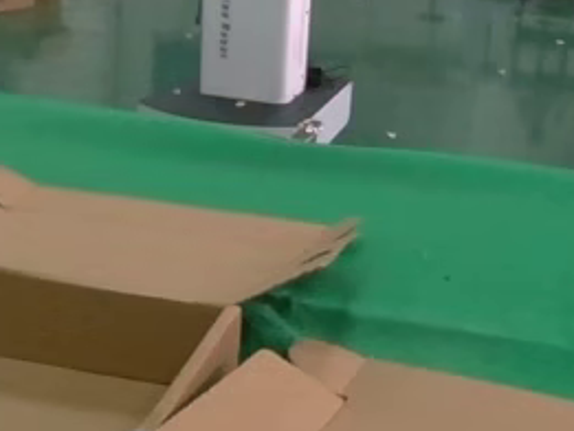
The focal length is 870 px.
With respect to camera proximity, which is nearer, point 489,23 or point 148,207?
point 148,207

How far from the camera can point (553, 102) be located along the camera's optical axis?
146.09 inches

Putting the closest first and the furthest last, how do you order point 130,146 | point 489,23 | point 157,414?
point 157,414, point 130,146, point 489,23

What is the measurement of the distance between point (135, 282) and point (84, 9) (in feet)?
15.239

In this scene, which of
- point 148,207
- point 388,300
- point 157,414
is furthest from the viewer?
point 148,207

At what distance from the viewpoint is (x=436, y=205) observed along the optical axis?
710 mm

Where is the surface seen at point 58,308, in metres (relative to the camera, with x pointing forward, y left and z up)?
(0.497, 0.123, -0.049)

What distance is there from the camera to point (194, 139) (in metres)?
0.838

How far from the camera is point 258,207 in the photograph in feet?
2.328

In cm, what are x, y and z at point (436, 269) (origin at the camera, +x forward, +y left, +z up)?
(61.3, -10.6, -3.8)

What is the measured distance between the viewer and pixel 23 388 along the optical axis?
490mm

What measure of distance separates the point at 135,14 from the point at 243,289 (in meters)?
4.543

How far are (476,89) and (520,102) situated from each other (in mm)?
233

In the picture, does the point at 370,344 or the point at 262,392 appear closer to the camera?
the point at 262,392

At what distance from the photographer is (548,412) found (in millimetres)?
463

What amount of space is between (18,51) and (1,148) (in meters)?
3.480

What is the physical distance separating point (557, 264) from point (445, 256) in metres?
0.083

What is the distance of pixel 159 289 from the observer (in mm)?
492

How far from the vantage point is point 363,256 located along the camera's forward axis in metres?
0.630

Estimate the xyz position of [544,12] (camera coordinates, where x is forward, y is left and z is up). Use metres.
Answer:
(5.309, -1.653, 1.303)

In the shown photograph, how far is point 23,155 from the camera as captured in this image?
31.37 inches

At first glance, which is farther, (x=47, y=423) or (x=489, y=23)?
(x=489, y=23)

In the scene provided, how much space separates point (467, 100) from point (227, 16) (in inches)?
57.22
